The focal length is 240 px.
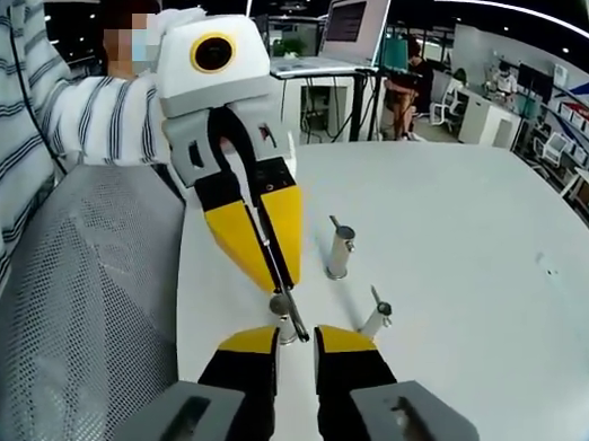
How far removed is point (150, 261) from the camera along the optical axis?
0.25 m

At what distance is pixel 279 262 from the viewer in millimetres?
114

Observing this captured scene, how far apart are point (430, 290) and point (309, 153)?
0.35 meters

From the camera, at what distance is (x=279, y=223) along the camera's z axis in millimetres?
115

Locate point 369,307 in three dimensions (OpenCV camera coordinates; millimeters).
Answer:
(81, 92, 234)

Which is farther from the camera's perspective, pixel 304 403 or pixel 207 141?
pixel 304 403

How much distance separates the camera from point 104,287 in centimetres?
17.8

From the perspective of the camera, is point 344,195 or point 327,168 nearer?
point 344,195

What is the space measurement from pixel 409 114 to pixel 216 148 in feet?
8.08

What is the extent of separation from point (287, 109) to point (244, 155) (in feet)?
6.22

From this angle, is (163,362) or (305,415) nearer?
(305,415)

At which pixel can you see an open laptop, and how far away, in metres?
(359,23), 0.475 metres

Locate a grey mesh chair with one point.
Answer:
(79, 285)

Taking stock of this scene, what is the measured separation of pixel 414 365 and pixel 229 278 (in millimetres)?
222

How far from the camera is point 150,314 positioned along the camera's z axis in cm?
21.7

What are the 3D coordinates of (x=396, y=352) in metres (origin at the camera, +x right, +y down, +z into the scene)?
(0.102, 0.129, 0.194)

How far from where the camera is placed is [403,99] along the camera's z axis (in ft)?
6.45

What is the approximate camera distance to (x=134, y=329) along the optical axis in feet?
0.62

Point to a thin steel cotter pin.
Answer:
[295, 324]

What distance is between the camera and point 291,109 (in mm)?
1823
